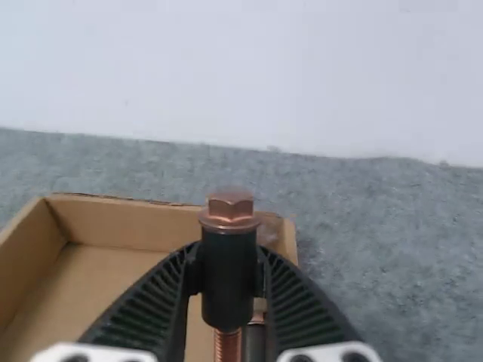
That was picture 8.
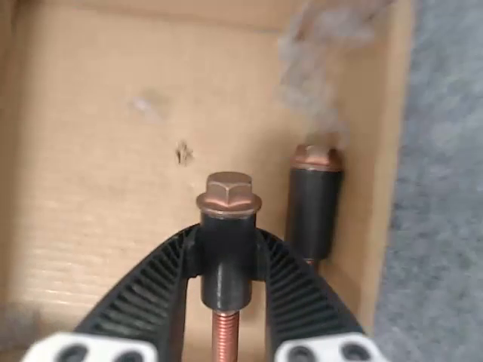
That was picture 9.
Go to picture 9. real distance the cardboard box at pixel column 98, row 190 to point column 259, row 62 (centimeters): 9
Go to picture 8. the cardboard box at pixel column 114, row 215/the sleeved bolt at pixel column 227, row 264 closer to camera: sleeved bolt
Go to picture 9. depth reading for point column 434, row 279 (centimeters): 14
